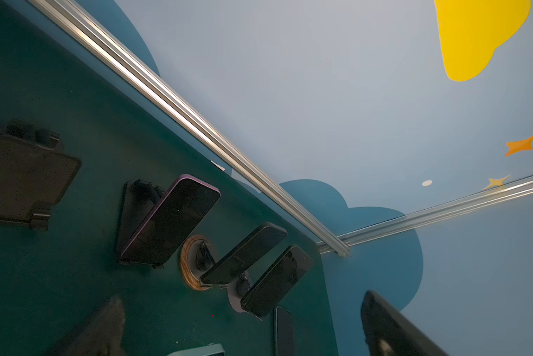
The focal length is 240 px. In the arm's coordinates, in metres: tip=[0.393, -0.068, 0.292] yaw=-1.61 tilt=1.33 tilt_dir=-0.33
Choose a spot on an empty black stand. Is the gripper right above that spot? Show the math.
Empty black stand: pixel (19, 185)
Where the gripper would land: below the image
Offset right in the image ≈ -0.080 m
Offset up in the image ≈ 0.118 m
Image right, in the arm's axes = (cos(yaw), sin(yaw)) = (cos(-1.61), sin(-1.61)) = (-0.039, -0.999)
Image up, in the arm's axes = (-sin(yaw), cos(yaw)) = (0.999, -0.039)
Move = offset right * image right + offset up * image up = -0.080 * (-0.039, -0.999) + 0.118 * (0.999, -0.039) = (0.121, 0.075) m
Goal = tip + move = (0.393, -0.068) + (0.121, 0.075) = (0.514, 0.007) m
Distance to move = sqrt(0.121^2 + 0.075^2) = 0.142 m
Lined up (within 0.02 m)? 0.142 >= 0.02, so no
